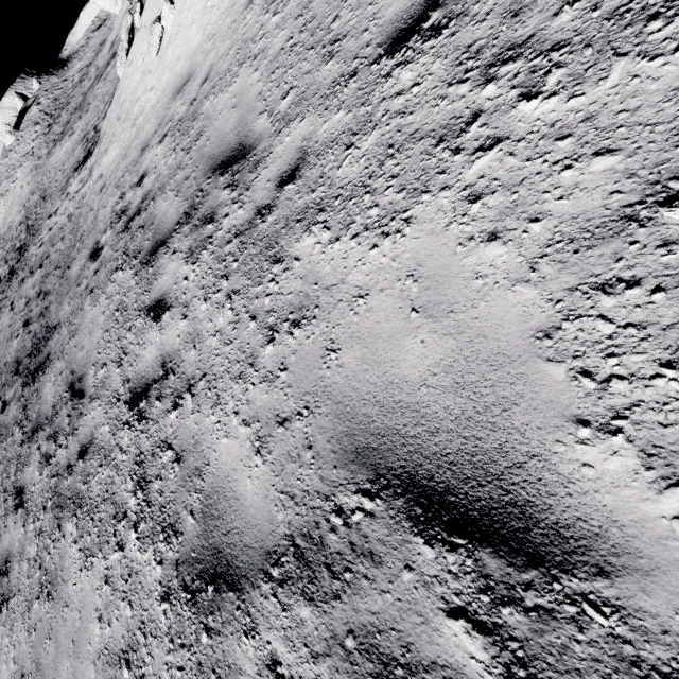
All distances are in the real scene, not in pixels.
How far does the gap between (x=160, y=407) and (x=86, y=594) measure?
178cm

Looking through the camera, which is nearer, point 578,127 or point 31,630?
point 578,127

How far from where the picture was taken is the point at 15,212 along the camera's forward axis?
39.1m

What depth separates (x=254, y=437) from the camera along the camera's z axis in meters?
2.35

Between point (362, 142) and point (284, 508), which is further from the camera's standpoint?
point (362, 142)

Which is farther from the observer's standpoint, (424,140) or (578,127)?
(424,140)

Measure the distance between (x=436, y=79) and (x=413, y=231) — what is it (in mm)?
1057

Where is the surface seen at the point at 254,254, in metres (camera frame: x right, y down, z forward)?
(-0.76, -0.76, 3.04)

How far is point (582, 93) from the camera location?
1.53 metres

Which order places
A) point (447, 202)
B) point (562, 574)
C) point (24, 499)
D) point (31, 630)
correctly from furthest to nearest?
1. point (24, 499)
2. point (31, 630)
3. point (447, 202)
4. point (562, 574)

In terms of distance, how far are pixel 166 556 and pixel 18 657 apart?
2861 millimetres

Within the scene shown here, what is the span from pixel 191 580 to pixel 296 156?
3391mm

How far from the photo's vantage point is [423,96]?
217cm

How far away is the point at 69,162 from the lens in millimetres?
23406

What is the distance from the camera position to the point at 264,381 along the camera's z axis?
245cm

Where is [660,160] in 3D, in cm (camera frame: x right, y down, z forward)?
(121, -67, 128)

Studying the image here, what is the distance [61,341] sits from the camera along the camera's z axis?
268 inches

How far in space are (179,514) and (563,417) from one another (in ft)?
8.82

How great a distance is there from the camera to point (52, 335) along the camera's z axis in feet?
25.5

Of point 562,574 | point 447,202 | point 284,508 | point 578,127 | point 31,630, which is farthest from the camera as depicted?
point 31,630

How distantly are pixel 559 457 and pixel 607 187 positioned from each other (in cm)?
109

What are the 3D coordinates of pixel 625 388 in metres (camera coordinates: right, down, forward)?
(0.99, 0.17, 1.18)

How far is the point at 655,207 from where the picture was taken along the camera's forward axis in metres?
1.25
